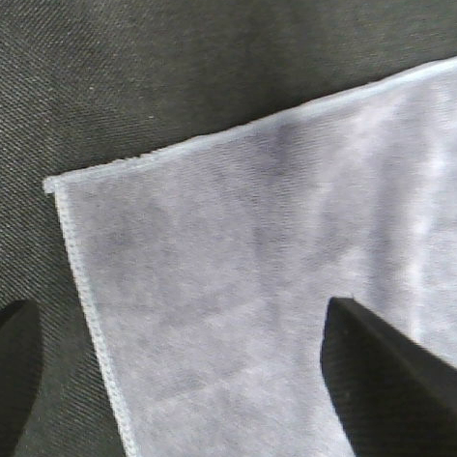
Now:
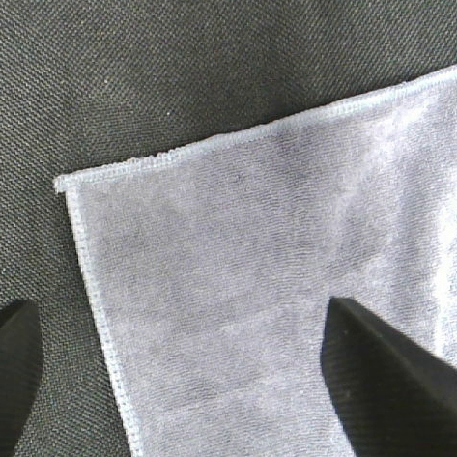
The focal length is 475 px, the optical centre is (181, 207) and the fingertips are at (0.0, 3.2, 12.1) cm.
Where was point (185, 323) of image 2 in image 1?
[172, 316]
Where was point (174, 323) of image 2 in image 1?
[162, 316]
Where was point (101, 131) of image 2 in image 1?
[88, 135]
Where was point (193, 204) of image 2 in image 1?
[177, 202]
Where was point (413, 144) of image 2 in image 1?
[383, 141]
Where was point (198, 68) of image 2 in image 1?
[178, 73]
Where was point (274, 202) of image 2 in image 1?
[254, 199]
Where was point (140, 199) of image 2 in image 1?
[126, 198]
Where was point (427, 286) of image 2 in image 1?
[403, 277]
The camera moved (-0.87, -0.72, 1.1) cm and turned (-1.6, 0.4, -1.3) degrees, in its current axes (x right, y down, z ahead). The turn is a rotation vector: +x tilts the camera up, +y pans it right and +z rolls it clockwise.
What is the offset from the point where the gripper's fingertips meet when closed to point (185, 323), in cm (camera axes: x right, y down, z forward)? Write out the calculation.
In image 1: (172, 316)
Lens distortion: small
With the camera's turn undone = (172, 316) rotated by (1.6, -0.4, 1.3) degrees = (166, 302)
Parallax in y = 302 - 323 = -21 px
Pixels from centre = 302 - 207 = 95 px
Depth = (focal length * move down - pixels from centre * move ahead) / parallax = (475 * (-0.72) - 95 * 1.1) / (-21) = (-342 - 104.5) / (-21) = -446.5 / (-21) = 21.3 cm
Right of the camera = (x - centre x) * depth / focal length = (185 - 181) * 21.3 / 475 = 0.2 cm
Down from the camera = (y - centre y) * depth / focal length = (323 - 207) * 21.3 / 475 = 5.2 cm
From the fingertips = (right, down, depth) - fingertips = (0.2, 5.2, 21.3) - (0.0, 3.2, 12.1) = (0.2, 2.0, 9.2) cm
If I closed now, would that point be between the fingertips? no
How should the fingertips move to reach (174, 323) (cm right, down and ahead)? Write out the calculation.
In image 1: (162, 316)
Lens distortion: small
With the camera's turn undone = (162, 316) rotated by (1.6, -0.4, 1.3) degrees = (156, 302)
Parallax in y = 302 - 323 = -21 px
Pixels from centre = 302 - 207 = 95 px
Depth = (focal length * move down - pixels from centre * move ahead) / parallax = (475 * (-0.72) - 95 * 1.1) / (-21) = (-342 - 104.5) / (-21) = -446.5 / (-21) = 21.3 cm
Right of the camera = (x - centre x) * depth / focal length = (174 - 181) * 21.3 / 475 = -0.3 cm
Down from the camera = (y - centre y) * depth / focal length = (323 - 207) * 21.3 / 475 = 5.2 cm
From the fingertips = (right, down, depth) - fingertips = (-0.3, 5.2, 21.3) - (0.0, 3.2, 12.1) = (-0.3, 2.0, 9.2) cm
If I closed now, would that point be between the fingertips? no
